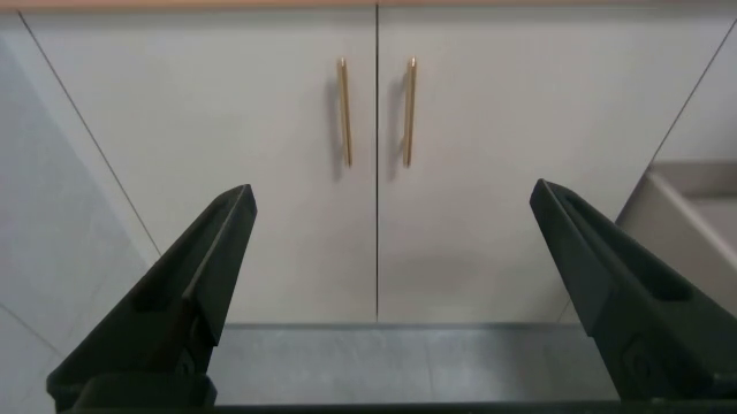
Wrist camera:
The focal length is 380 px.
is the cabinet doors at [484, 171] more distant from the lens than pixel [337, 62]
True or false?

True.

